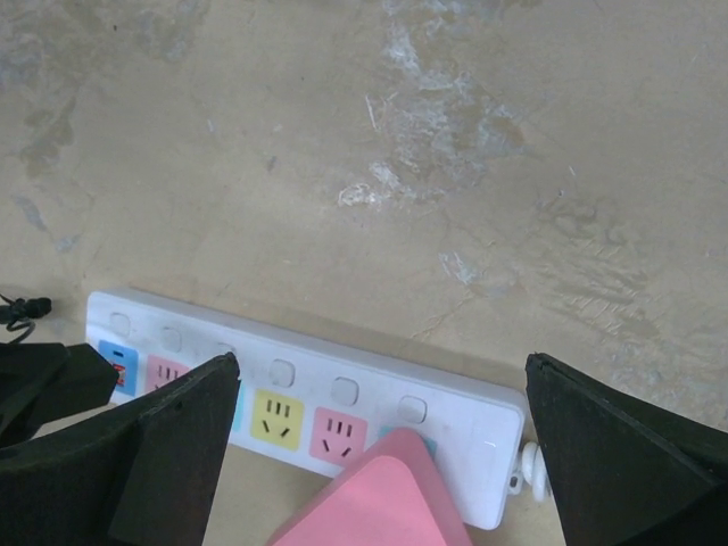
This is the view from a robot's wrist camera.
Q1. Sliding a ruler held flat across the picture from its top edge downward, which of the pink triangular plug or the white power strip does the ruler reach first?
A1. the white power strip

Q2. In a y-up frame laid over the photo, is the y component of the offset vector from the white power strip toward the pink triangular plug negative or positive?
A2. negative

